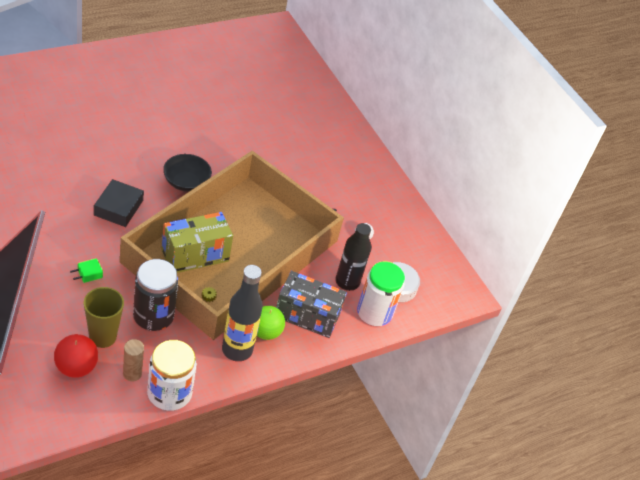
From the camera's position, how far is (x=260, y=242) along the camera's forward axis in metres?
2.13

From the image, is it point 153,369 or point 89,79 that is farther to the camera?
point 89,79

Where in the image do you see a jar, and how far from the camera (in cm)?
(171,375), 174.9 cm

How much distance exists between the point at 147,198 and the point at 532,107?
2.695 ft

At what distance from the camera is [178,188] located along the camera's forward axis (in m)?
2.16

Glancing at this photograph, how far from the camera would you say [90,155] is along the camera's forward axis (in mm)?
2217

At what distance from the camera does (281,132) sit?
7.783 feet

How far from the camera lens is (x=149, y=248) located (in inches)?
81.45

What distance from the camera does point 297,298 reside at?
195.8 cm

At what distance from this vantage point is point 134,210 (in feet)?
6.94

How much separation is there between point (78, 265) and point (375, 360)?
1.00 m

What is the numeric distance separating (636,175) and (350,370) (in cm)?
142.4

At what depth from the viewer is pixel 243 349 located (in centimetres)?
190.0

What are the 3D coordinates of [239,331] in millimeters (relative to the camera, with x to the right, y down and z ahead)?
(-146, 166, 1858)

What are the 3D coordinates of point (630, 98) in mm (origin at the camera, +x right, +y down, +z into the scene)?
(1192, -543, 3921)

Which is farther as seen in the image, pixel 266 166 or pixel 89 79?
pixel 89 79

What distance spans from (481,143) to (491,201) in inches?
4.71

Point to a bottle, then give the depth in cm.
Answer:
(354,258), 201.6 cm

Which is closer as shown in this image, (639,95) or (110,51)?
(110,51)
